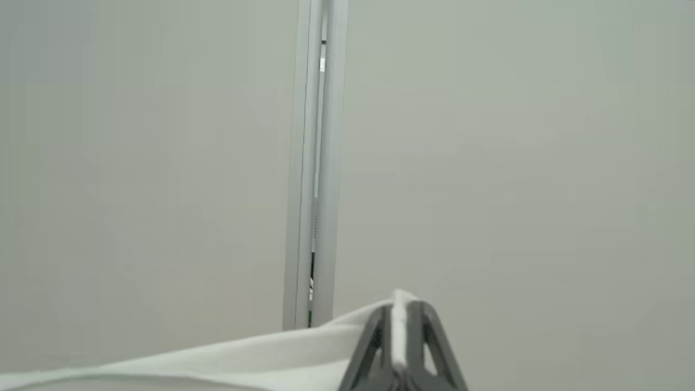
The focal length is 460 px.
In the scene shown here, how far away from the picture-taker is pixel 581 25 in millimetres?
678

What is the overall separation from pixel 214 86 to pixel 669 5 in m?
0.673

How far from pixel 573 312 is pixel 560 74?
0.343 metres

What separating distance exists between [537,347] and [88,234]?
0.683 metres

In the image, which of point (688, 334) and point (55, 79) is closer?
point (688, 334)

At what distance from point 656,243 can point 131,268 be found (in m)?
0.764

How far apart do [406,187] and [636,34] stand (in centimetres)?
39.6

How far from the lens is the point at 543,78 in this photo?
2.216 ft

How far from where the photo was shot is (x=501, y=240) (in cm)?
64.8

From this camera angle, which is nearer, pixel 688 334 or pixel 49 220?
pixel 688 334

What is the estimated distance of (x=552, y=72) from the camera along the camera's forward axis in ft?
2.214

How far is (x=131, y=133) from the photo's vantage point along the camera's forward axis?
750mm

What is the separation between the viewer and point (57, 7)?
80.7cm

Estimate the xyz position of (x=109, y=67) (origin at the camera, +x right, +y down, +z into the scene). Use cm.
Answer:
(-35.7, -18.8, 77.5)

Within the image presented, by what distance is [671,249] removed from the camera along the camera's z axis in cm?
60.3

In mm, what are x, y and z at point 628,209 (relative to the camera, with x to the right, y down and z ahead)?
(399, 17, 623)

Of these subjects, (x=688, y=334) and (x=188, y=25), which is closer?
(x=688, y=334)

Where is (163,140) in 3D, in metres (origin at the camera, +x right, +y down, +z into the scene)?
(-0.272, -0.079, 0.742)

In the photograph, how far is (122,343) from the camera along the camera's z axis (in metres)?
0.687

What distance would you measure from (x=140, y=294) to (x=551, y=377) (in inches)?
24.14

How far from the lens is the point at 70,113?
769 millimetres
